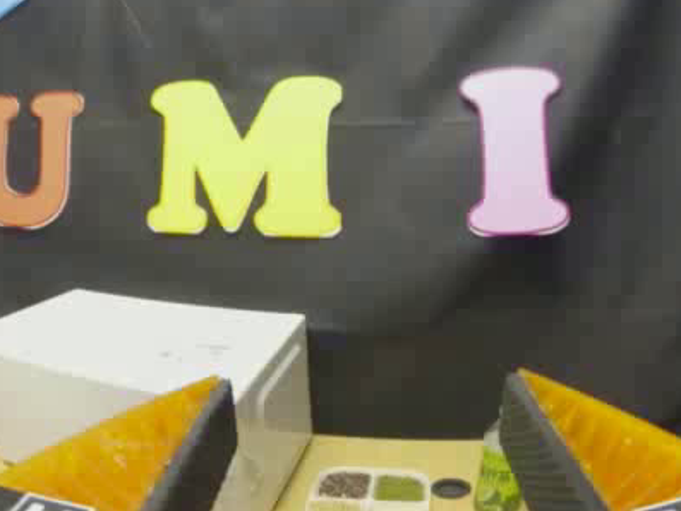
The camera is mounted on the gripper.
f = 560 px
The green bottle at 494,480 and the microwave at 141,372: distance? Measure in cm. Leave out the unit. 42.6
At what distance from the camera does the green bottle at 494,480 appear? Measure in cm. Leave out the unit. 58.5
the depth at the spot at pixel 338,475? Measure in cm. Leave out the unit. 73.6
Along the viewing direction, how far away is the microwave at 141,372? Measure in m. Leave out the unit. 0.583
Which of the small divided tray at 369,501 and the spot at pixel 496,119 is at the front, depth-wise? small divided tray at 369,501
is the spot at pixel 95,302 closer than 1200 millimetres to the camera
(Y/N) Y.
